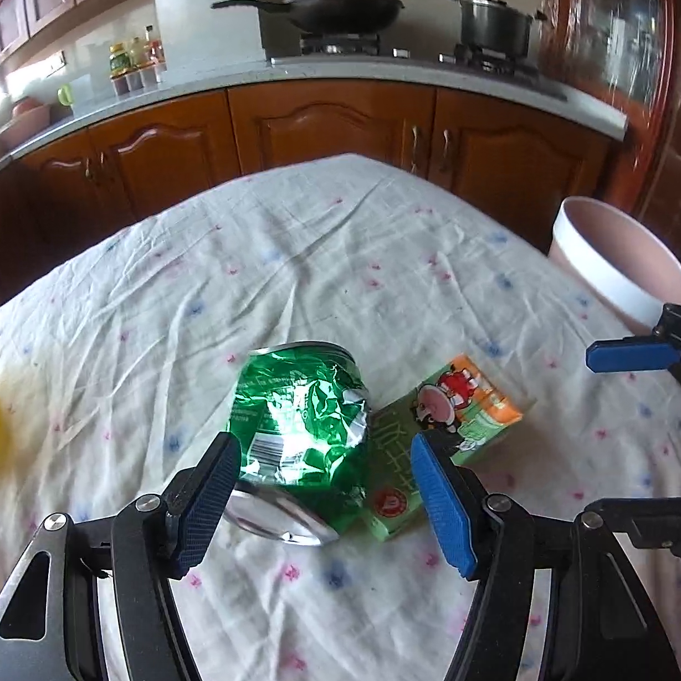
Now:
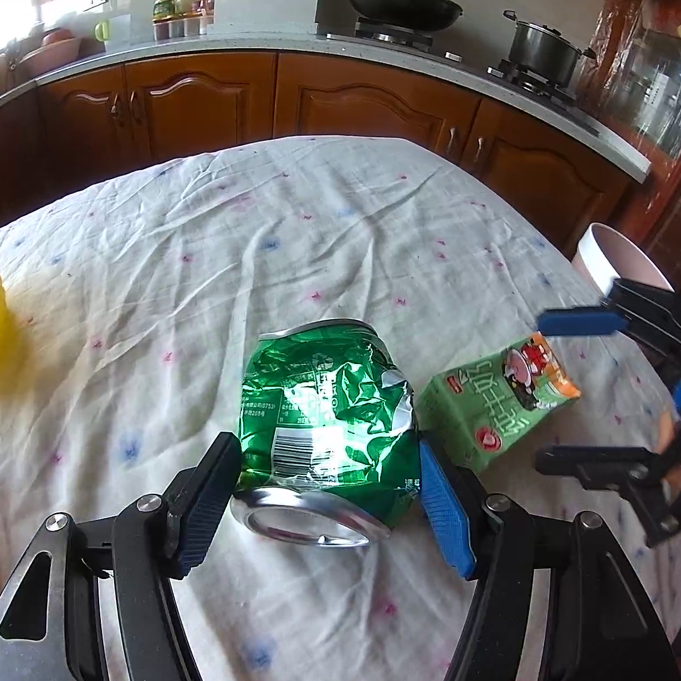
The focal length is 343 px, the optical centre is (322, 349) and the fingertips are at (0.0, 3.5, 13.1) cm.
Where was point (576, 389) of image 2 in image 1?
[519, 412]
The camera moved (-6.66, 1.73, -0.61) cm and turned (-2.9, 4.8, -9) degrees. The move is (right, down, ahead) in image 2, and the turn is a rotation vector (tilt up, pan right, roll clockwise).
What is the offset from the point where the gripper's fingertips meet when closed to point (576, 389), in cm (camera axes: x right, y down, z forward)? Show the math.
Same point in image 1: (519, 412)
Lens distortion: too large to triangulate
Depth ~ 14.8 cm
Right of the camera ~ 13.9 cm
Down from the camera ~ 2.2 cm
From the fingertips = (right, down, depth) - fingertips = (13.9, 2.2, 14.8) - (0.0, 3.5, 13.1) = (13.9, -1.3, 1.7) cm
Would closing now pinch that exact spot? no
